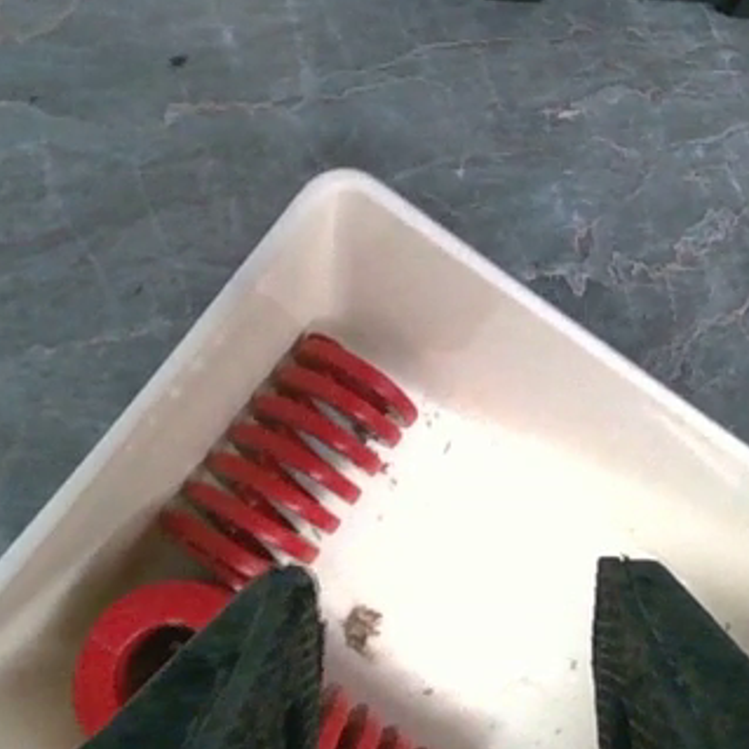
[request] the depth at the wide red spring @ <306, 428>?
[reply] I'd estimate 18.5 centimeters.
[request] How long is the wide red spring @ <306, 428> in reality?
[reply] 5.1 centimeters.
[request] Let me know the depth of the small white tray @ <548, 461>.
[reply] Approximately 21.2 centimeters.
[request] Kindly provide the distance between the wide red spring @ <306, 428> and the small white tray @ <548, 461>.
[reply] My estimate is 5.9 centimeters.
